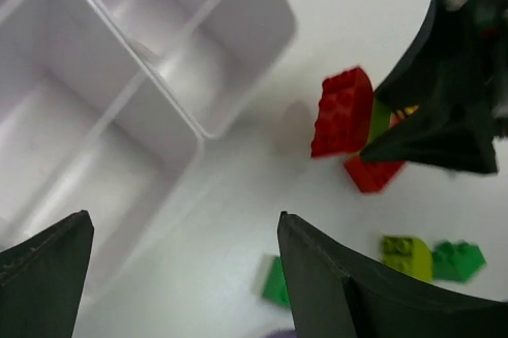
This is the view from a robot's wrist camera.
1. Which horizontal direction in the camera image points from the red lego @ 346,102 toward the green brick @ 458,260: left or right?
right
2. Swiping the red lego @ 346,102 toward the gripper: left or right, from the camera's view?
left
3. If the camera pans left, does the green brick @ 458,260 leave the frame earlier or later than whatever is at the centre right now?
earlier
